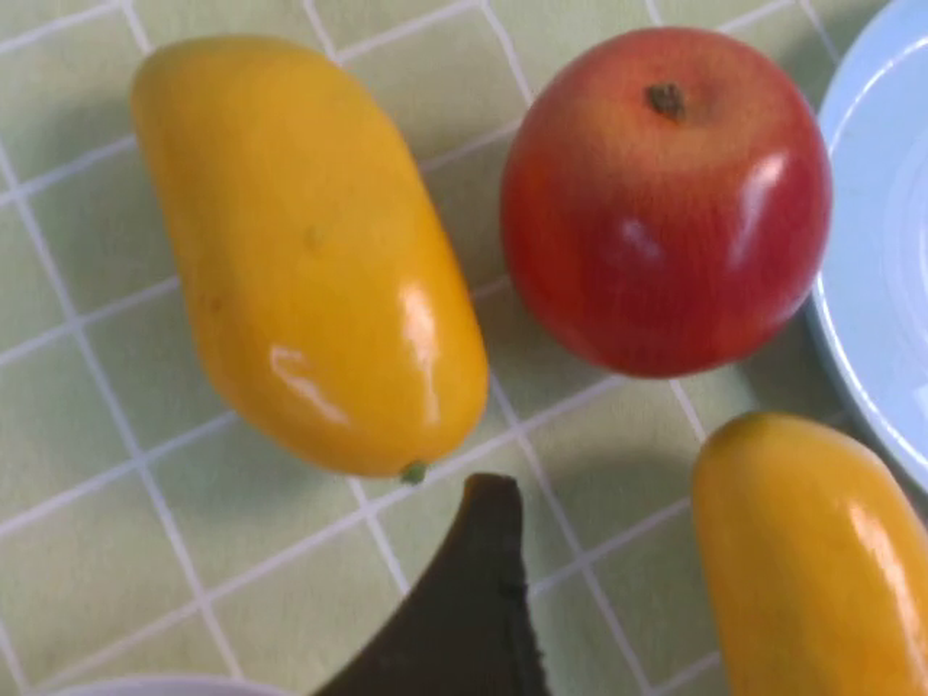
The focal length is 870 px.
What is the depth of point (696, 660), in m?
0.247
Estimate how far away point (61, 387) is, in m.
0.241
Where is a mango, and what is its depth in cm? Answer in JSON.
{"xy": [334, 322], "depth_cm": 19.6}
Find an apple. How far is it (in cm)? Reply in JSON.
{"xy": [664, 206], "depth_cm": 19.1}
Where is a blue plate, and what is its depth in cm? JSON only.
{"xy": [872, 286], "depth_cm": 28.0}
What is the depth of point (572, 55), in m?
0.276
